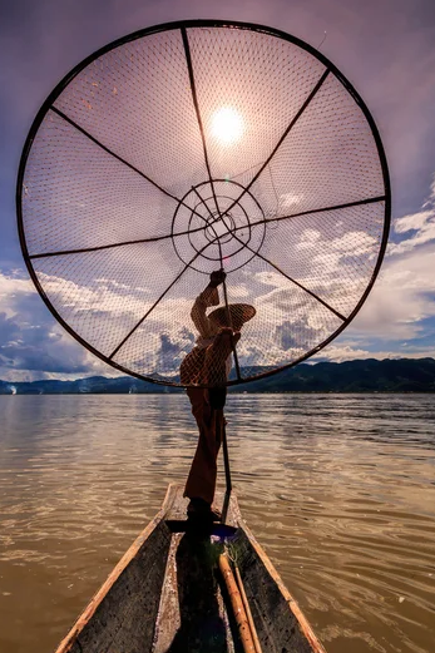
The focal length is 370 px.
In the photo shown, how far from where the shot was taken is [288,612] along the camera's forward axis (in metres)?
2.44

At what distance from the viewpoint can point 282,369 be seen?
3485 mm

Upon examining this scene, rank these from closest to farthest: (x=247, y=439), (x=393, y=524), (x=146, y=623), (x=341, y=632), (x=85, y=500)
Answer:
(x=146, y=623), (x=341, y=632), (x=393, y=524), (x=85, y=500), (x=247, y=439)

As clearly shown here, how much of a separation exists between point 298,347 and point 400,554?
3.62 m

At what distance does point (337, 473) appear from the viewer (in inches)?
392

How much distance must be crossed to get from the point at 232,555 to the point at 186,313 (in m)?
2.43

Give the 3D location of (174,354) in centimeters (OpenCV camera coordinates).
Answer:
(-46, 30, 410)

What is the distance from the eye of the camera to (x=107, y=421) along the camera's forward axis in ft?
93.3

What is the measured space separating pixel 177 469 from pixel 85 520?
14.2ft

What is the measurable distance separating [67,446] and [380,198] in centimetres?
1520

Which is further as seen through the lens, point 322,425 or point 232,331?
point 322,425

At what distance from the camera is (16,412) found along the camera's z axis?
43.5m

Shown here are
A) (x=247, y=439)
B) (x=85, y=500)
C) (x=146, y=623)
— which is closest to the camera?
(x=146, y=623)

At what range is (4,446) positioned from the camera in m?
15.4

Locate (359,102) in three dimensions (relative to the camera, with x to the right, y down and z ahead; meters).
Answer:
(1.24, -1.96, 3.18)

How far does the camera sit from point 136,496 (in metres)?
7.98

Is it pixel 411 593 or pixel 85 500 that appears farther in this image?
pixel 85 500

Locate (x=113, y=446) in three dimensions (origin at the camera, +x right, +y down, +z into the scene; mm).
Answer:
(-4103, 4744, 15092)

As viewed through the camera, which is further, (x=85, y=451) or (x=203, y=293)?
(x=85, y=451)

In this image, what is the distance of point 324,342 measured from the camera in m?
3.46

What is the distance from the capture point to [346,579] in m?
4.56

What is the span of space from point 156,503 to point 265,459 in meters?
5.31

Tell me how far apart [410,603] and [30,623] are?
387cm
